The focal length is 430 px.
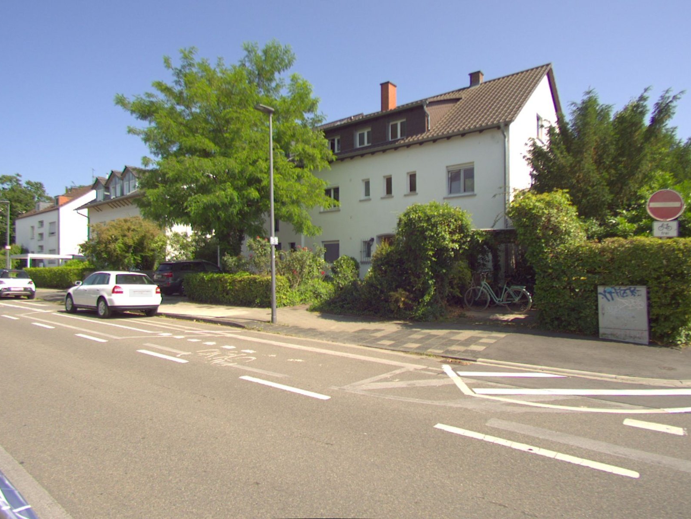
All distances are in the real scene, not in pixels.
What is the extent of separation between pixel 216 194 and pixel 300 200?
352 cm

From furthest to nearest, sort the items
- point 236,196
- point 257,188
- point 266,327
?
1. point 257,188
2. point 236,196
3. point 266,327

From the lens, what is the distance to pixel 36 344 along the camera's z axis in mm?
8439

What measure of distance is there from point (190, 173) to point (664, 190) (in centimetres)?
1398

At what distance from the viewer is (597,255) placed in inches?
347

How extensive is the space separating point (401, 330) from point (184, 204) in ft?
33.8

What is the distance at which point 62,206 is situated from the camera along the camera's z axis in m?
45.9

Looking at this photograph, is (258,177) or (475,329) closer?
(475,329)

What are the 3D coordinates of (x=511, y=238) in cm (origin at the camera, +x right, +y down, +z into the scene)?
(416, -50, 1098)

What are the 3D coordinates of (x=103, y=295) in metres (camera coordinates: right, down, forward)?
(-7.27, 1.04, 12.67)

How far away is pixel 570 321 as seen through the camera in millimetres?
9319

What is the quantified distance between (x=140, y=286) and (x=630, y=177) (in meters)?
14.3

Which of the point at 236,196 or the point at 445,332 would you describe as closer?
the point at 445,332

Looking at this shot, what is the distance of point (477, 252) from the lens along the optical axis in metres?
11.5

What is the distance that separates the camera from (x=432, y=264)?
1131cm

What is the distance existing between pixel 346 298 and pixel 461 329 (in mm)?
3992

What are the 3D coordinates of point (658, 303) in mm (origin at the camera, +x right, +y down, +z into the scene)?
(5789, 795, 8233)

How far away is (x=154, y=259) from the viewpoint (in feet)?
85.3

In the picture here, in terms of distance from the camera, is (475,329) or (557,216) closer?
(557,216)

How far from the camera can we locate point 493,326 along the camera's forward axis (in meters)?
10.4

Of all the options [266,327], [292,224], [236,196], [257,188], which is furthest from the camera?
[292,224]

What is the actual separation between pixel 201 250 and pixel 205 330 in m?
18.7

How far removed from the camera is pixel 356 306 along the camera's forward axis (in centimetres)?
1280
